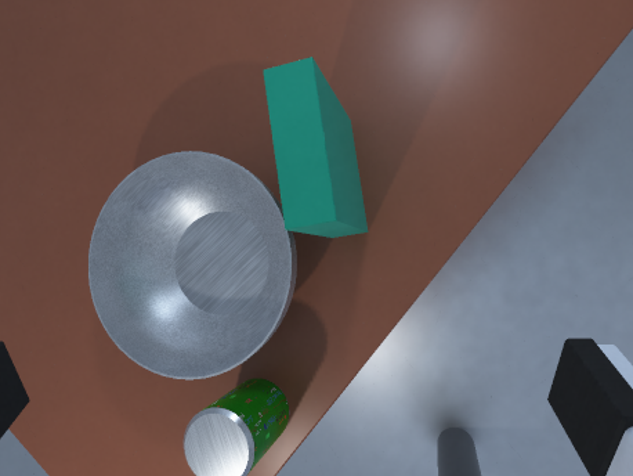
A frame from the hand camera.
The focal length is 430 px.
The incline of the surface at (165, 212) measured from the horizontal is 42°.
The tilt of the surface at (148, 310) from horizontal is 49°.
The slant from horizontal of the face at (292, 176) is 0°.
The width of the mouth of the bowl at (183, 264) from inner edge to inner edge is 23 cm.
